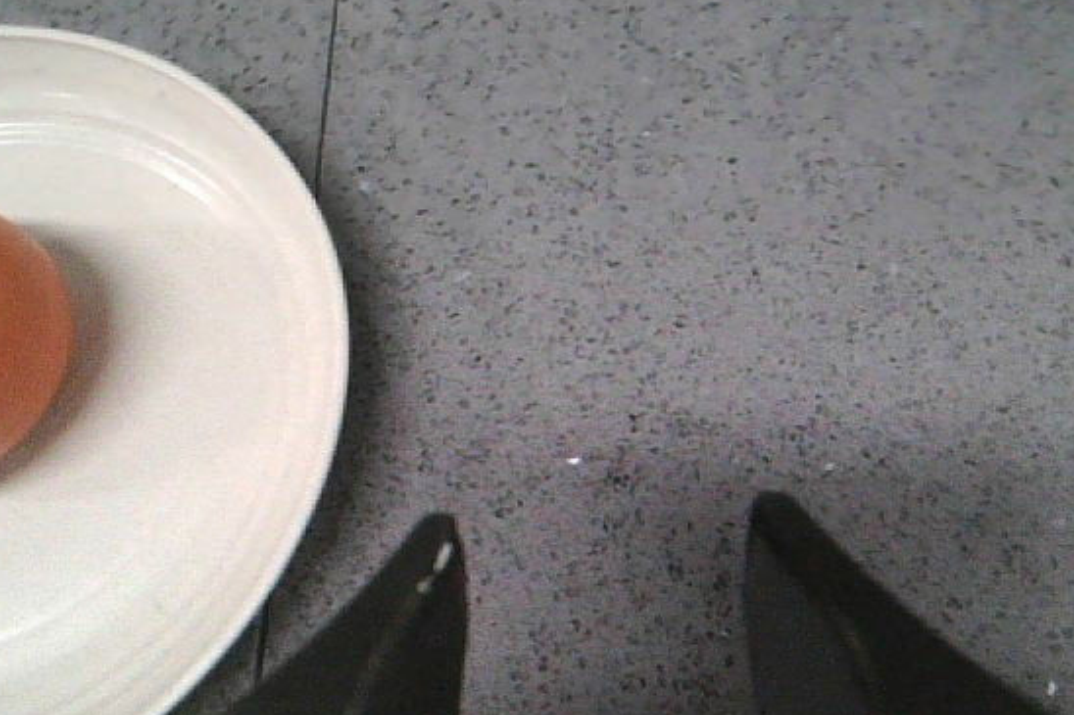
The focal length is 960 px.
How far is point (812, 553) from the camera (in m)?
0.097
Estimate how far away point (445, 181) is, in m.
0.280
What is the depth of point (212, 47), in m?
0.295
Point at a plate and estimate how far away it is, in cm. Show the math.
Position in the image: (140, 529)
Endpoints: (161, 61), (161, 714)
Size in pixels = 714 - 61 = 653 px
True size ≈ 16.1 cm
Distance = focal length * true size / size in pixels = 960 * 16.1 / 653 = 23.7 cm
